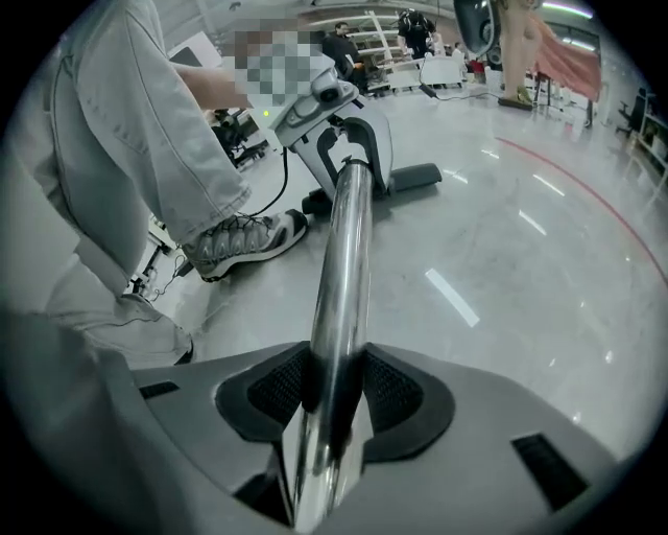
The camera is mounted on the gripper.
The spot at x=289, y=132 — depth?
14.2 cm

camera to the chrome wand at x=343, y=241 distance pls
11.4 cm

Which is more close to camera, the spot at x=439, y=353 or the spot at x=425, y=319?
The spot at x=439, y=353

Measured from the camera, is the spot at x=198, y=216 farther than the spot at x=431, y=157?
No

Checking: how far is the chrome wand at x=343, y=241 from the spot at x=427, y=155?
38.3 cm

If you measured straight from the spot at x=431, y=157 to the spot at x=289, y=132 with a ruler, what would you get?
33.4 cm

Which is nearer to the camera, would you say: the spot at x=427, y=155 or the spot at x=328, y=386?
The spot at x=328, y=386

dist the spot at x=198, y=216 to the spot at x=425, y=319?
34.1 cm

